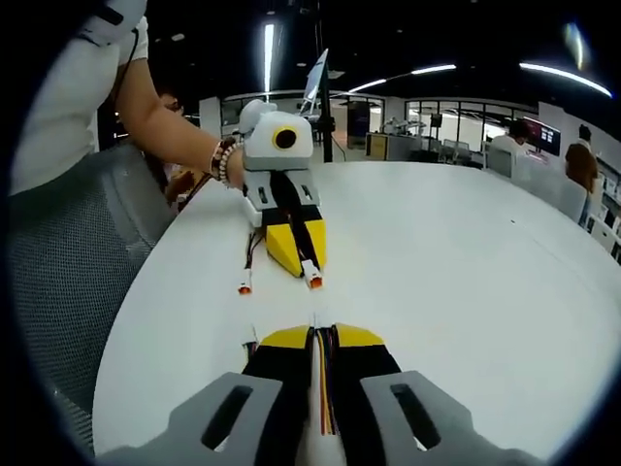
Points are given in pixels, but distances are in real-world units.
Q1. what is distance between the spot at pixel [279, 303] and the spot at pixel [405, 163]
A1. about 71.0 cm

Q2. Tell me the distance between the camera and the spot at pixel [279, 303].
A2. about 14.9 cm

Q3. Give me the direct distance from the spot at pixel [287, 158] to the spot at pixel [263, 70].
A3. about 565.5 cm

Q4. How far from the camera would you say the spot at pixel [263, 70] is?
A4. about 381.4 cm

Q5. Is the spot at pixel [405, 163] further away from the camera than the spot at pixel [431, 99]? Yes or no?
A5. no

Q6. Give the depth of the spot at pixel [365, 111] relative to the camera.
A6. about 530.7 cm

